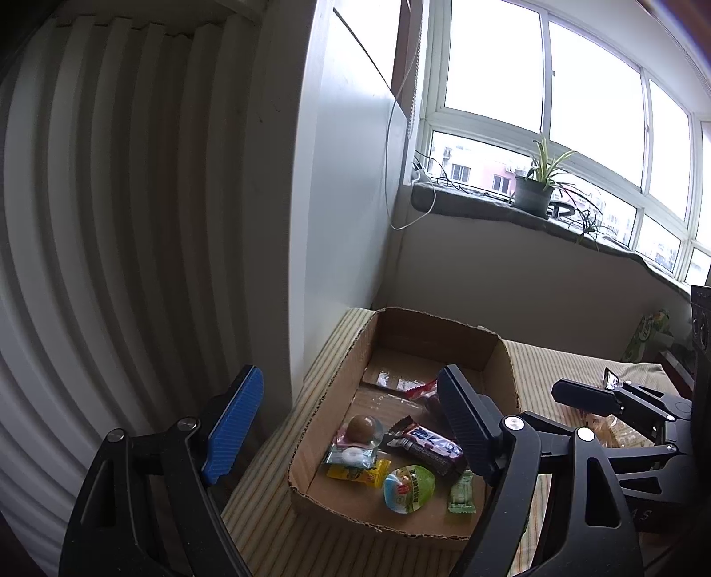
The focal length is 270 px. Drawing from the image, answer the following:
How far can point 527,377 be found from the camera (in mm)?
329

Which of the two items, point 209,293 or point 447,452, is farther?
point 209,293

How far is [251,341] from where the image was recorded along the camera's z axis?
24.0 centimetres

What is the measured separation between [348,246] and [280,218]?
20.2cm

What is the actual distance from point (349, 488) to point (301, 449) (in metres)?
0.066

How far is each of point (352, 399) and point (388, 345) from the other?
0.349 feet

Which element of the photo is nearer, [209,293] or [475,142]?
[209,293]

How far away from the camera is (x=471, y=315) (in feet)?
2.736

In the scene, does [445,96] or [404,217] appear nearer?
[404,217]

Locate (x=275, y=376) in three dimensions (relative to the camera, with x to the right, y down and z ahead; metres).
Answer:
(-0.073, 0.078, 0.251)

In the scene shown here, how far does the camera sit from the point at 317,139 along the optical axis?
19.5 centimetres

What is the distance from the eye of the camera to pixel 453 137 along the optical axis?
1262 millimetres

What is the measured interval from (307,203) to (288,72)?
0.101m

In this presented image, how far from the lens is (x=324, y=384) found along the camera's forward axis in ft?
0.987

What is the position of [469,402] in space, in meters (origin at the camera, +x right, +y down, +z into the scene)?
(0.044, 0.039, 0.088)

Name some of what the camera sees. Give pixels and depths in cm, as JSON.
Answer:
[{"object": "potted plant", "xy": [531, 195], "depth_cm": 69.1}, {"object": "green egg-shaped snack", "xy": [409, 488], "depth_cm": 16.7}, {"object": "chocolate bar", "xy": [427, 446], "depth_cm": 20.9}, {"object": "open cardboard box", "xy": [427, 329], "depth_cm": 34.0}, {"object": "pale green packet", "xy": [461, 494], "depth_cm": 17.3}]

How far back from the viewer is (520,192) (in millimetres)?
721

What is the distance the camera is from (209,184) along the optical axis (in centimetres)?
18.3
